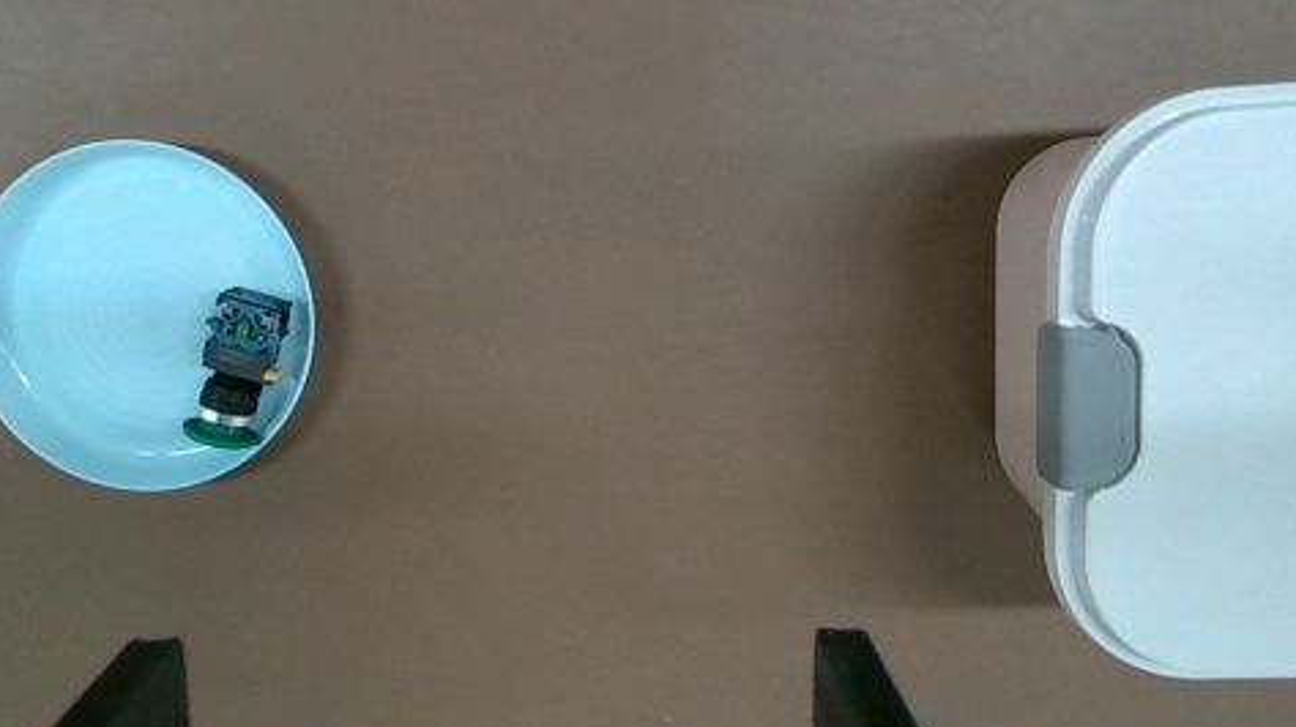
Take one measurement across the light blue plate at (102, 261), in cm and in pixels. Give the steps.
True size ≈ 18.2 cm
Edge pixels: (136, 143), (136, 487)
Size in the image = 487 - 143 = 344 px
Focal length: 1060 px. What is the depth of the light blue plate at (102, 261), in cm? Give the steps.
Depth = focal length · true size / size in the image = 1060 · 18.2 / 344 = 56.1 cm
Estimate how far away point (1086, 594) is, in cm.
41.8
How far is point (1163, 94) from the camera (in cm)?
54.0
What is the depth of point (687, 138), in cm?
54.7
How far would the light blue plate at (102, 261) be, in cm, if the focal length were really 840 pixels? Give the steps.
Depth = focal length · true size / size in the image = 840 · 18.2 / 344 = 44.4 cm
